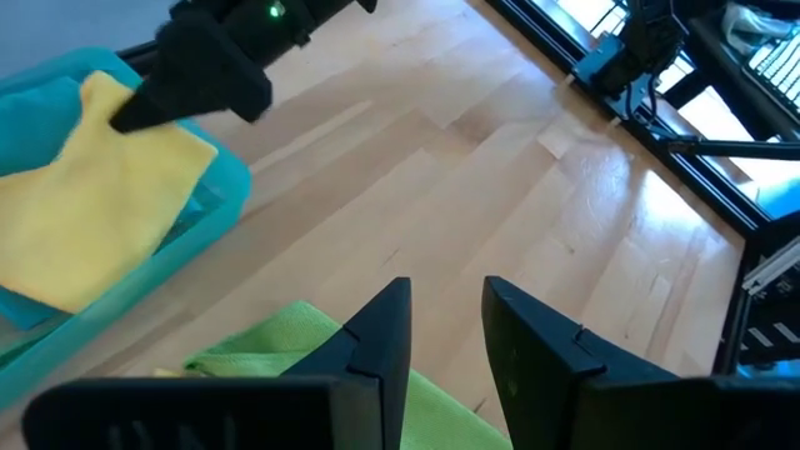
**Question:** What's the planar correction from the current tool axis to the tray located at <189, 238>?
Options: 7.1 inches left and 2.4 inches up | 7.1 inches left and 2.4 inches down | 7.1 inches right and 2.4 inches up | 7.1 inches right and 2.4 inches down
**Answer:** 7.1 inches left and 2.4 inches down

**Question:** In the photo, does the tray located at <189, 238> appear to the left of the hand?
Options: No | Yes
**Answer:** Yes

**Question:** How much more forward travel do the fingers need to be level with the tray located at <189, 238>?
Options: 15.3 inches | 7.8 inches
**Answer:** 7.8 inches

